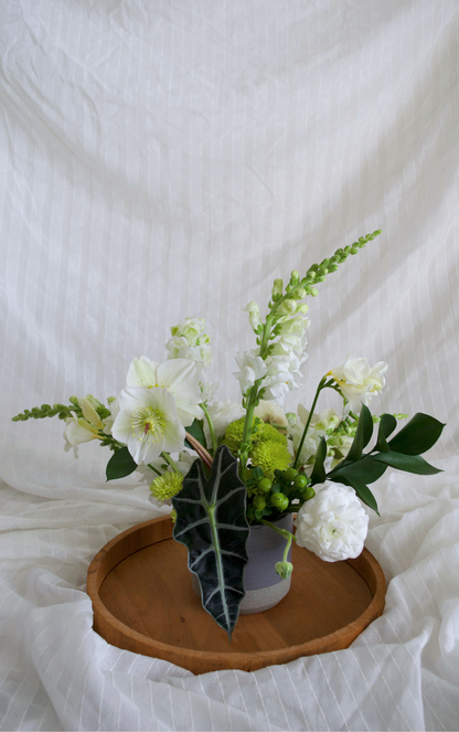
Operator: how far away is point (115, 580) from the camera in this shot
a. 4600 millimeters
b. 9250 millimeters
c. 1138 millimeters
d. 2288 millimeters
Robot: c. 1138 millimeters
Operator: In the actual world, the round wooden tray near (193, 636) is how far from the wooden tray rim near (235, 655)?
a. 81 millimeters
b. 142 millimeters
Robot: a. 81 millimeters
Operator: what's the real distance the flower arrangement near (252, 443) to the white carnation near (332, 522)
a. 134 millimeters
b. 70 millimeters
Robot: a. 134 millimeters
